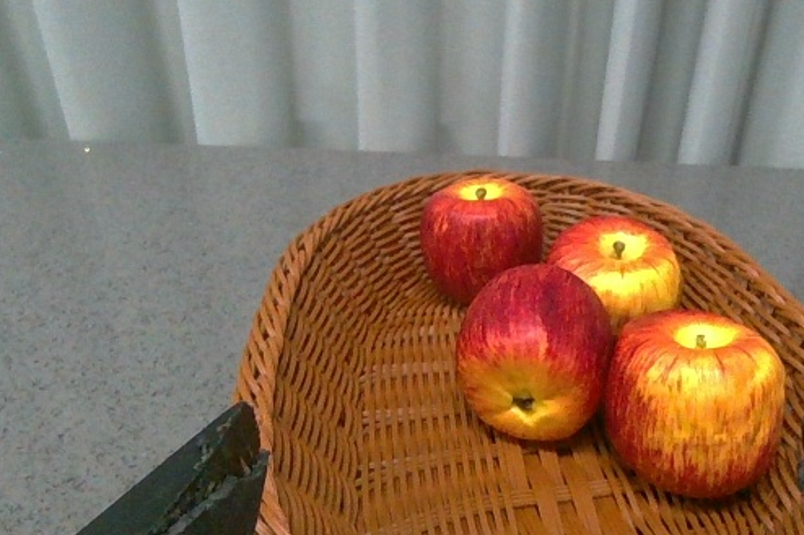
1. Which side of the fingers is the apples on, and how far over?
right 0.021m
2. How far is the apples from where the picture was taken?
0.257m
